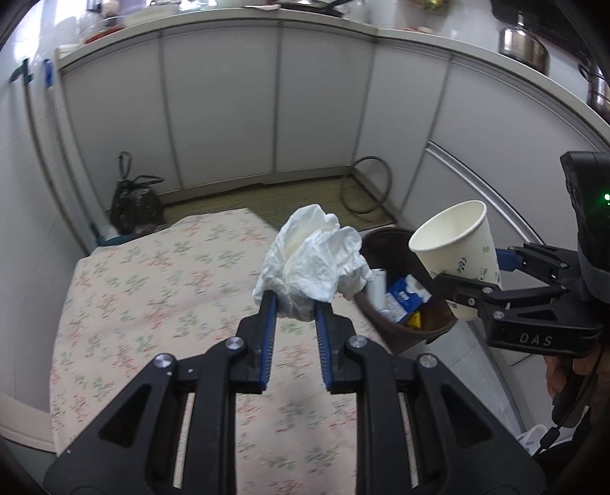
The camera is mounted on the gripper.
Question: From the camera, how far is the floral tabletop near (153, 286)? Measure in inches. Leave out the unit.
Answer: 14.6

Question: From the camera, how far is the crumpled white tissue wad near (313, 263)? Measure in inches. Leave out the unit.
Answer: 4.3

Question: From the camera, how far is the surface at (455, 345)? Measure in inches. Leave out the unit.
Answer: 22.1

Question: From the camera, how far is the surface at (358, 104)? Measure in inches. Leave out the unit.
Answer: 34.0

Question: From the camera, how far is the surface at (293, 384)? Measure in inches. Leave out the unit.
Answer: 11.3

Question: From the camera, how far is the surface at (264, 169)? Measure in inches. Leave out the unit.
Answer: 37.7

